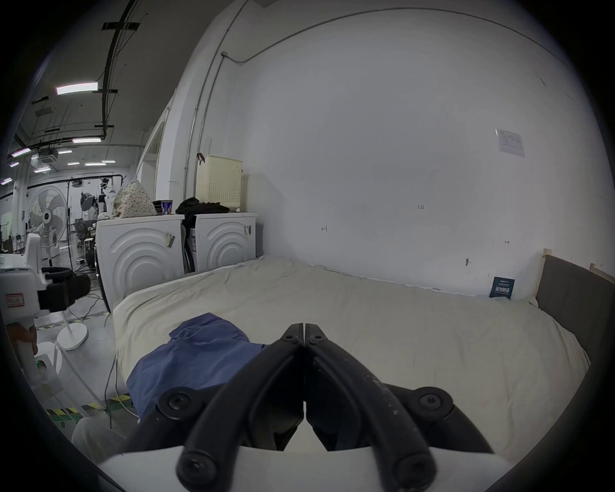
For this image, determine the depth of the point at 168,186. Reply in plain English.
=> The point at 168,186 has a depth from the camera of 147.6cm.
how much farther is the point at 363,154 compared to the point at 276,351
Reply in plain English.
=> In this image, the point at 363,154 is behind the point at 276,351 by roughly 98.7cm.
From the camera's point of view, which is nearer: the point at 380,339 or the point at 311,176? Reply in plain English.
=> Of the point at 311,176 and the point at 380,339, the one nearer the lens is the point at 380,339.
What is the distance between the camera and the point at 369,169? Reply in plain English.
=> The estimated depth of the point at 369,169 from the camera is 106.1cm.
